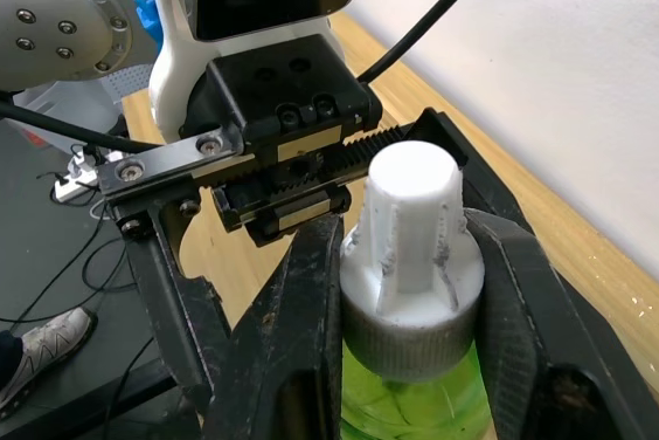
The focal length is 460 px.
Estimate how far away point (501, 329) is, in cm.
7.1
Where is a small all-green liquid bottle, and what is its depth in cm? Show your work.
Position in the image: (411, 261)
Endpoints: (343, 301), (477, 301)
Apparent size = 477 − 343 = 134 px
Actual size ≈ 2.2 cm
Depth = focal length × actual size / apparent size = 460 × 2.2 / 134 = 7.6 cm
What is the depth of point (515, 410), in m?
0.07
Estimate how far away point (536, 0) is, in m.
0.30
